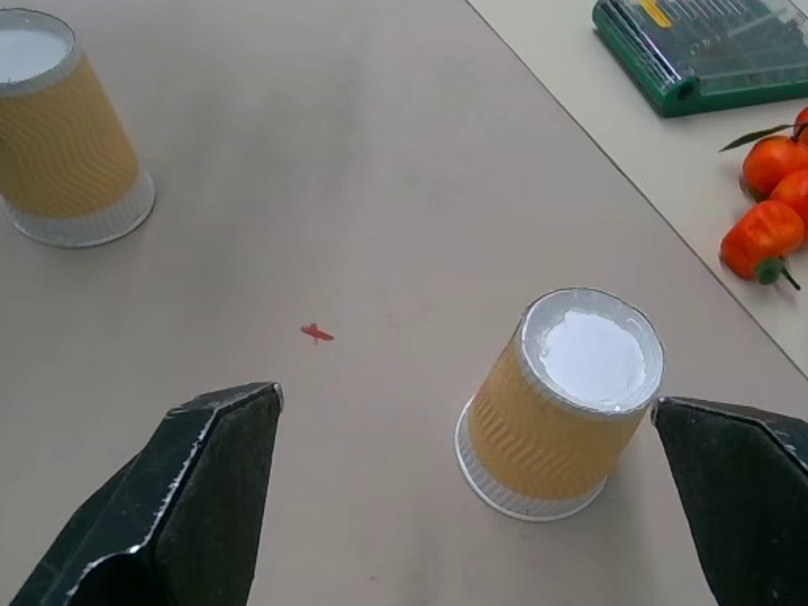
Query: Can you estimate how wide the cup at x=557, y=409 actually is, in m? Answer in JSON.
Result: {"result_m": 0.056}
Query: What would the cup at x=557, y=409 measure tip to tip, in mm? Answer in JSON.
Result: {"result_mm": 100}
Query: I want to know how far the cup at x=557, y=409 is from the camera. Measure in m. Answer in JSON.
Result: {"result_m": 0.213}
